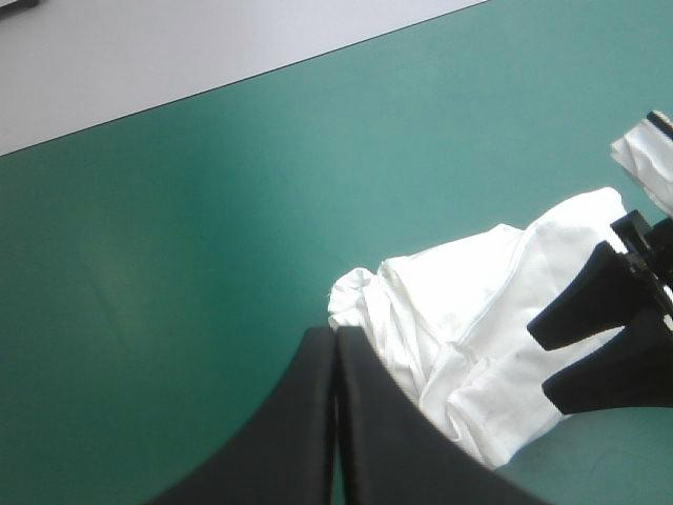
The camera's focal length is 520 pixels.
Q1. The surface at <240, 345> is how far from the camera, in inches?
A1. Estimated at 17.2 in.

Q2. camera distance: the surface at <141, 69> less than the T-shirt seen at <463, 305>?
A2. nope

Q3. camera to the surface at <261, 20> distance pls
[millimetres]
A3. Somewhere near 587 mm.

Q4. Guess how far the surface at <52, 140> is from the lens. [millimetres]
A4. It's 539 mm away.

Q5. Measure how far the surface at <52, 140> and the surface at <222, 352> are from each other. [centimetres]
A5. About 29.4 cm, straight-line.

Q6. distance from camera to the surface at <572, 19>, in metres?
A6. About 0.506 m.

